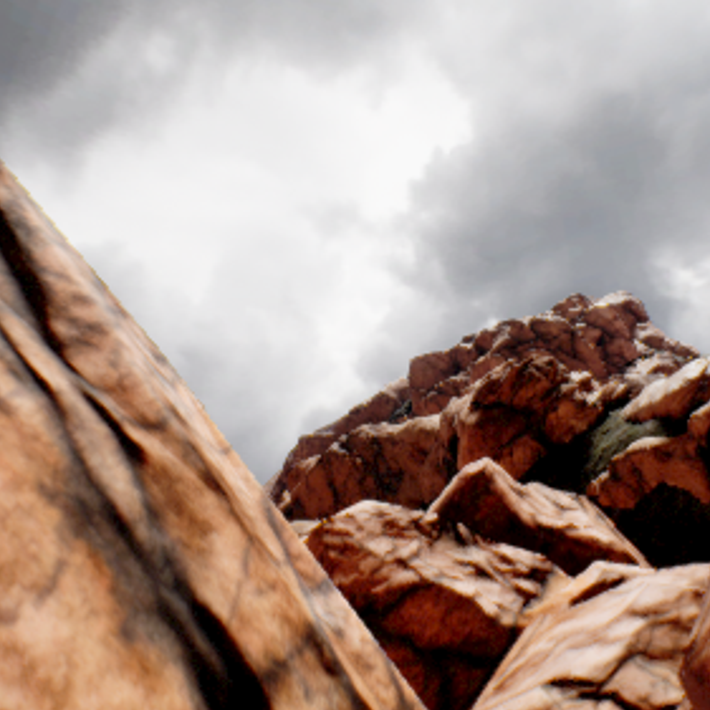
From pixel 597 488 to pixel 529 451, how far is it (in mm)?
11922

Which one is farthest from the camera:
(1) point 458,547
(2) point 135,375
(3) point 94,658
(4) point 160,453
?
(1) point 458,547

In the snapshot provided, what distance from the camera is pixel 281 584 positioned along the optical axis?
10032mm

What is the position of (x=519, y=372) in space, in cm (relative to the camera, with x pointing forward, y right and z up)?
(6567, 1350, -112)

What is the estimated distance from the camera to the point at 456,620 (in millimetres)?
21369

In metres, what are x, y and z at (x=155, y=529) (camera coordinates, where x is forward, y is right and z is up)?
(8.45, -1.94, -1.65)

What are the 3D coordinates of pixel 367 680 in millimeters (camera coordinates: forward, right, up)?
(11155, 215, -4103)

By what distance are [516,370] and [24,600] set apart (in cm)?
6087

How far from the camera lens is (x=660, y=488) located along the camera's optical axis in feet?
154

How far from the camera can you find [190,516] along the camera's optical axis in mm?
9165

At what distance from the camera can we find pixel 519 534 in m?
27.0

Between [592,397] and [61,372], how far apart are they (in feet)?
200

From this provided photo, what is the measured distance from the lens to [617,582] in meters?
20.0

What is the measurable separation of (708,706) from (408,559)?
48.0ft

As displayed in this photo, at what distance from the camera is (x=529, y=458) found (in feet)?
207

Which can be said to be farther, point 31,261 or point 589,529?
point 589,529

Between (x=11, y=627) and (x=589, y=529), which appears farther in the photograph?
(x=589, y=529)

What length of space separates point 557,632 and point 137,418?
11.3m

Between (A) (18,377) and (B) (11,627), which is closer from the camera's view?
(B) (11,627)

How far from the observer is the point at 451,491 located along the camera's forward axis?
91.5ft

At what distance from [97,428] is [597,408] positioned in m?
55.2

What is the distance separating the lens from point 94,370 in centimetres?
960

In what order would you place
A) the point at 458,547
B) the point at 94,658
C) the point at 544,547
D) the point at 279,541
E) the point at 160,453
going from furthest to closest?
the point at 544,547 → the point at 458,547 → the point at 279,541 → the point at 160,453 → the point at 94,658
